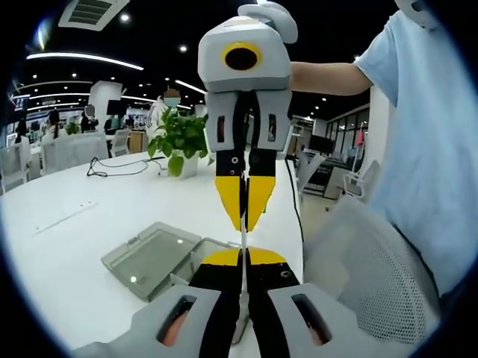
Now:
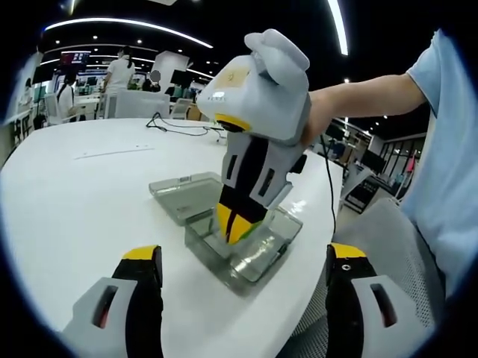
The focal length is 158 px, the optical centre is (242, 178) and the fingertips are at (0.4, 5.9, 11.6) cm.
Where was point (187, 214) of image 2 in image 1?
[148, 287]
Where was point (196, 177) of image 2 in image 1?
[144, 234]
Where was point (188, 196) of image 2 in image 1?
[142, 262]
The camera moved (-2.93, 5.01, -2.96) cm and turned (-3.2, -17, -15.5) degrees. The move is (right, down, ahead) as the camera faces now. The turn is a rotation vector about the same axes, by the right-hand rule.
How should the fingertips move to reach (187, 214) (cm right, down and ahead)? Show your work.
In image 1: (148, 287)
Lens distortion: too large to triangulate
Depth ≈ 21.9 cm
Right of the camera ≈ -8.1 cm
Down from the camera ≈ 5.4 cm
From the fingertips = (right, down, depth) - fingertips = (-8.1, 5.4, 21.9) - (0.4, 5.9, 11.6) = (-8.5, -0.5, 10.3) cm
Between the fingers? no
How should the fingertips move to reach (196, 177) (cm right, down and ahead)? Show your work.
In image 1: (144, 234)
Lens distortion: too large to triangulate
Depth ≈ 32.8 cm
Right of the camera ≈ -9.9 cm
Down from the camera ≈ -0.2 cm
From the fingertips = (right, down, depth) - fingertips = (-9.9, -0.2, 32.8) - (0.4, 5.9, 11.6) = (-10.3, -6.1, 21.2) cm
Between the fingers? no
